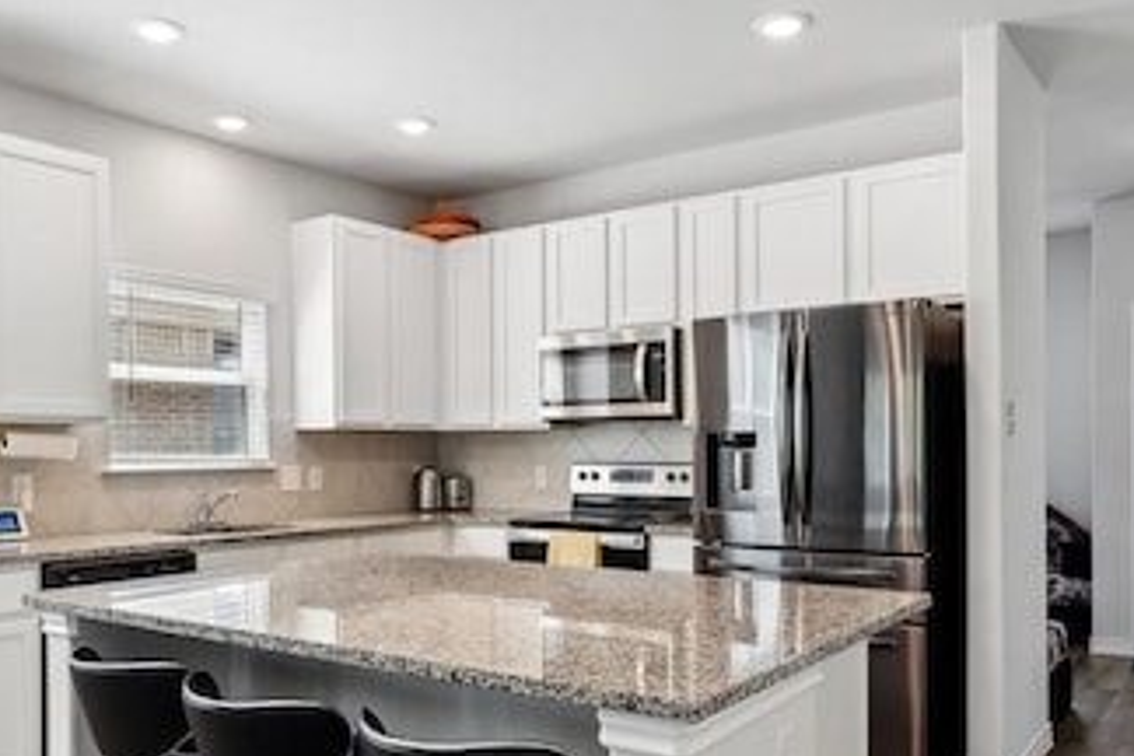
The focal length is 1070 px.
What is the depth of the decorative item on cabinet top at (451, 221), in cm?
572.7
